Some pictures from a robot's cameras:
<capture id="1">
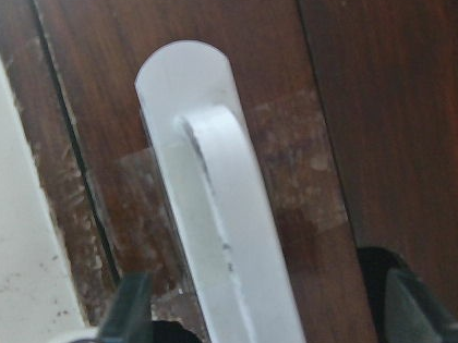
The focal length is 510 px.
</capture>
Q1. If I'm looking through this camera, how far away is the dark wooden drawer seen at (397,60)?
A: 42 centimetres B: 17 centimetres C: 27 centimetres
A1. B: 17 centimetres

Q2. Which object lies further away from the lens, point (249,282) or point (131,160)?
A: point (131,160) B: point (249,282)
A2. A: point (131,160)

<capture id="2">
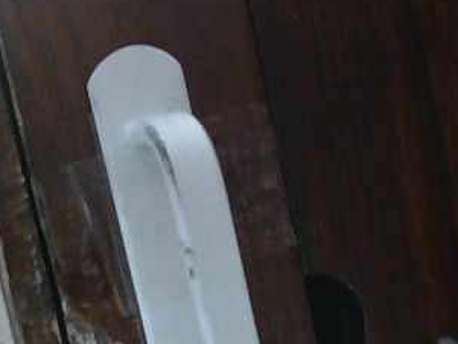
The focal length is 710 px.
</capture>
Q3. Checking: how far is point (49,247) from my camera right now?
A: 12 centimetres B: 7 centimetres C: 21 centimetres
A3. C: 21 centimetres

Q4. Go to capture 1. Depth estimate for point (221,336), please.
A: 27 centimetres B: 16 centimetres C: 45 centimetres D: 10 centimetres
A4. B: 16 centimetres

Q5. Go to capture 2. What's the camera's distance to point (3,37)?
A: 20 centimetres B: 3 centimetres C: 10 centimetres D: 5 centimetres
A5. A: 20 centimetres

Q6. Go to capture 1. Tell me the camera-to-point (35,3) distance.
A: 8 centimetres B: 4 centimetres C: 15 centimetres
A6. C: 15 centimetres

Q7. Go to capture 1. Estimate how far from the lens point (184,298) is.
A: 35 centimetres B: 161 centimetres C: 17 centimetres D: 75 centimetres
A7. C: 17 centimetres

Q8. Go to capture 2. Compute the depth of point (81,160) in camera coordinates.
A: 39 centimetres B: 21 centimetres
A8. B: 21 centimetres

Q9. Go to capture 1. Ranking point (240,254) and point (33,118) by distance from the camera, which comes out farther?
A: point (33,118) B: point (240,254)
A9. A: point (33,118)

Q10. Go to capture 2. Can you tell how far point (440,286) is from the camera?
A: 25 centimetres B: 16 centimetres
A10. A: 25 centimetres

